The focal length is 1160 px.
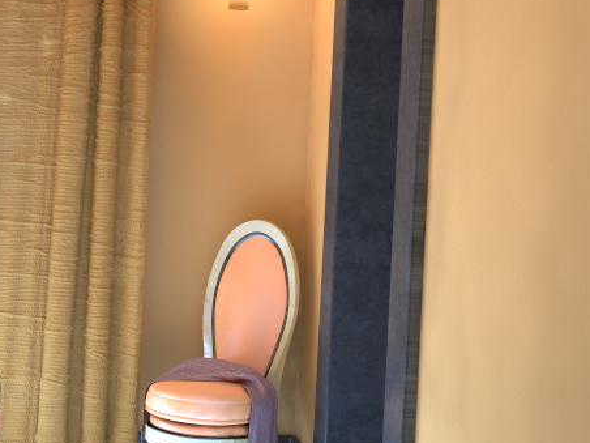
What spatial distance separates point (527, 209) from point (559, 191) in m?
0.17

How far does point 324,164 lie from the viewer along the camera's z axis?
189 inches

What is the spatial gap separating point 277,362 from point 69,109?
1.35 metres

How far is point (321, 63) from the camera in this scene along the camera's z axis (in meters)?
4.94

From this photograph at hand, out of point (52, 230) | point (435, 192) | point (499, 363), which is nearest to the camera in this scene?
point (499, 363)

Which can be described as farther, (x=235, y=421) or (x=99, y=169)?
(x=99, y=169)

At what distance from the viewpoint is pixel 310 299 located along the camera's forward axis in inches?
196

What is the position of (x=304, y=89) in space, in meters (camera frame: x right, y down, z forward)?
(0.04, -0.58, 5.11)

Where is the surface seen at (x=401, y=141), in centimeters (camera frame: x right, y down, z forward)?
(31, -24, 343)

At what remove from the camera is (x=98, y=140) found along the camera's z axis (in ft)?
15.7

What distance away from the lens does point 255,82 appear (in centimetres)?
508

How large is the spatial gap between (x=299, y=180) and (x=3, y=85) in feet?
4.42

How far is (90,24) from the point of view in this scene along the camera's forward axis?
4.74 metres

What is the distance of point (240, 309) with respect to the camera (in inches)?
191

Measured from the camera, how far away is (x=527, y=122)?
2.54m

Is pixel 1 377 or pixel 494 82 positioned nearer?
pixel 494 82

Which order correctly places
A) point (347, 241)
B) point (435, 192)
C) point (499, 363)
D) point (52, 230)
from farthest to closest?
point (52, 230)
point (347, 241)
point (435, 192)
point (499, 363)

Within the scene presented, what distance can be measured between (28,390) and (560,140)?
3096 mm

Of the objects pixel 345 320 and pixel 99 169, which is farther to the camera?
pixel 99 169

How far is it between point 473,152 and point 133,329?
7.60 feet

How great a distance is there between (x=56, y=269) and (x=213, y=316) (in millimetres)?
700

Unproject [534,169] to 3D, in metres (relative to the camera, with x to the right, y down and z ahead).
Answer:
(0.51, -0.11, 2.49)

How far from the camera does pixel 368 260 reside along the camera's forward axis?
436cm
